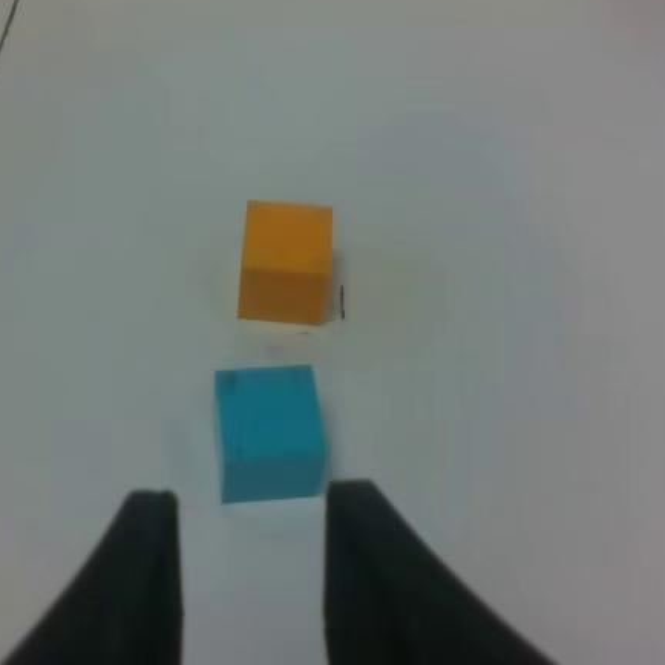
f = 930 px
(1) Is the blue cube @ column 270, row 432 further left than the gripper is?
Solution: No.
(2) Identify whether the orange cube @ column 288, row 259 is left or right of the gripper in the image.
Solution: right
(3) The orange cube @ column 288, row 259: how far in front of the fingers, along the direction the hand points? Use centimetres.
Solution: 28.0
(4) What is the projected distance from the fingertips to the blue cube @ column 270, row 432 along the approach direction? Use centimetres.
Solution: 21.0
